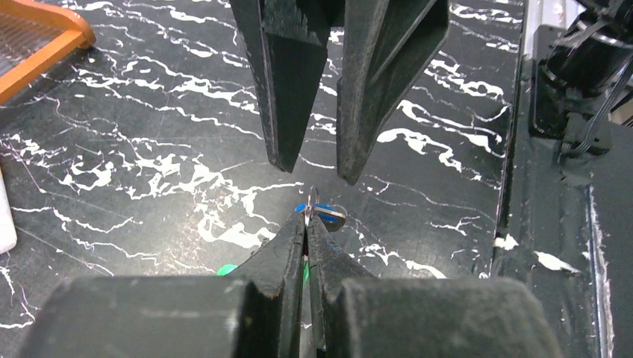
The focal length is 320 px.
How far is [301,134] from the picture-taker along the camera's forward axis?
14.5 cm

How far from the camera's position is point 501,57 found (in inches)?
14.94

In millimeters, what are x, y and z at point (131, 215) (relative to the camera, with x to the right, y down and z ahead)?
(-142, 26, 254)

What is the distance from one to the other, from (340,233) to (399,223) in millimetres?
48

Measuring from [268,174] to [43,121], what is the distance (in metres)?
0.229

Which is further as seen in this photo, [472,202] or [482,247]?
[472,202]

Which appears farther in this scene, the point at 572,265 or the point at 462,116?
the point at 462,116

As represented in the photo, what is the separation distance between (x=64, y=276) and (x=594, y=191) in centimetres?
42.6

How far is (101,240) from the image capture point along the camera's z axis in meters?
0.242

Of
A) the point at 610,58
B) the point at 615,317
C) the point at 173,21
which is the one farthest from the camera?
the point at 173,21

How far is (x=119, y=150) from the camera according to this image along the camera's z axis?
0.950 ft

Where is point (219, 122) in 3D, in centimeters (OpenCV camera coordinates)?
(-8.8, -5.7, 31.1)

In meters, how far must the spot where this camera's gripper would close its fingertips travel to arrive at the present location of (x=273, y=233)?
0.104

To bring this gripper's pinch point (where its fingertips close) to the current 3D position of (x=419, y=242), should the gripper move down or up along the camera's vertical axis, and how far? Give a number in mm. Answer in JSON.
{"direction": "down", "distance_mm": 28}

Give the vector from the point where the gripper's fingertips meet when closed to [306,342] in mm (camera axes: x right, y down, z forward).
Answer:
(0, 85, 57)

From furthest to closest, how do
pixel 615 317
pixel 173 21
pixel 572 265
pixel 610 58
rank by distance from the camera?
pixel 173 21, pixel 610 58, pixel 572 265, pixel 615 317

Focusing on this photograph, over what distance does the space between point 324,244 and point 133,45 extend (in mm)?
392

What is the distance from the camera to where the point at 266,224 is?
0.252 m

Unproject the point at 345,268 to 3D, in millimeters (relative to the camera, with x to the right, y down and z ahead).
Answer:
(9, 22, 83)

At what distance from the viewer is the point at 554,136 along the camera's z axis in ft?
1.006

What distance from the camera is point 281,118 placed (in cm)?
13.0

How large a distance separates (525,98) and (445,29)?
273 millimetres

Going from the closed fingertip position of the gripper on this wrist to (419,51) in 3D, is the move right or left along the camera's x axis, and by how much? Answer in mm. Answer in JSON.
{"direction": "right", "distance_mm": 47}

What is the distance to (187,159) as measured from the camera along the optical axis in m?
0.285

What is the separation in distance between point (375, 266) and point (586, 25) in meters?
0.309

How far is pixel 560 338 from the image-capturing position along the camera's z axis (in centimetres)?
21.4

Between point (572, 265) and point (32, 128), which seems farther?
point (32, 128)
